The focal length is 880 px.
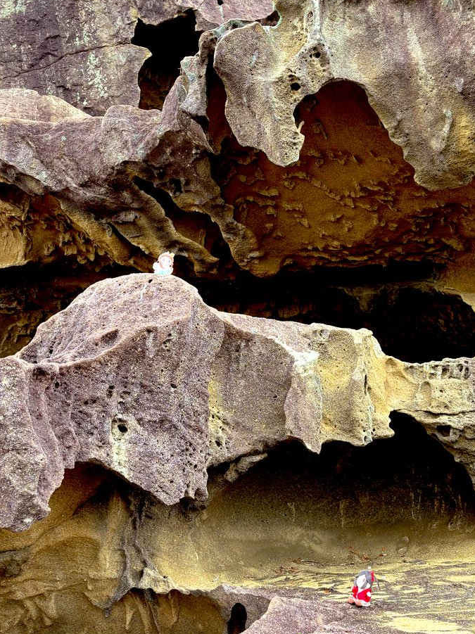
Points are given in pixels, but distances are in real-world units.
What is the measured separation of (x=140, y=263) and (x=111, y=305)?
274 centimetres

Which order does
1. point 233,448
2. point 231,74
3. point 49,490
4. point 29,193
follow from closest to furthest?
point 49,490 < point 233,448 < point 231,74 < point 29,193

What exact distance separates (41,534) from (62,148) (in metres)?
3.05

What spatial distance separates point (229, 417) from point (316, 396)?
525 mm

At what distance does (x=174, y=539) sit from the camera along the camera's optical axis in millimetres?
5124

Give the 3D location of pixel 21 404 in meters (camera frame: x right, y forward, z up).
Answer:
(-0.88, 3.63, -0.36)

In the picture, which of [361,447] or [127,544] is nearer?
[127,544]

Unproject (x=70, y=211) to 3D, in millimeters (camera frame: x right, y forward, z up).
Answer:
(-1283, 6771, 814)

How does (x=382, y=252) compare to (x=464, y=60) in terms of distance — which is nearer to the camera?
(x=464, y=60)

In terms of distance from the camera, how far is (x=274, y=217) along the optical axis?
261 inches

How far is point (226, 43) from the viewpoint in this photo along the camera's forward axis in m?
5.38

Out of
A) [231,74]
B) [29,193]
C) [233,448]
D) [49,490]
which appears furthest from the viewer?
[29,193]

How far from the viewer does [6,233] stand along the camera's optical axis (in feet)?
24.4

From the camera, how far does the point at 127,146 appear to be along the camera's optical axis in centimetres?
618

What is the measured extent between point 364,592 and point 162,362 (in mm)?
1432

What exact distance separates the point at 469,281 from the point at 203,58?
2.82 m

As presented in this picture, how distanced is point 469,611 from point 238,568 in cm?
169

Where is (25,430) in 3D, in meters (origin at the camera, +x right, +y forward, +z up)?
(-0.86, 3.62, -0.46)

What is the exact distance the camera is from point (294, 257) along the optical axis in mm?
7081

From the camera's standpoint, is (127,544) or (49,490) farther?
(127,544)

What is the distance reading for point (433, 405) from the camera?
5.45 meters

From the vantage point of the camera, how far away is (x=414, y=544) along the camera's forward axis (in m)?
5.82

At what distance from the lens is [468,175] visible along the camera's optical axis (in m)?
5.62
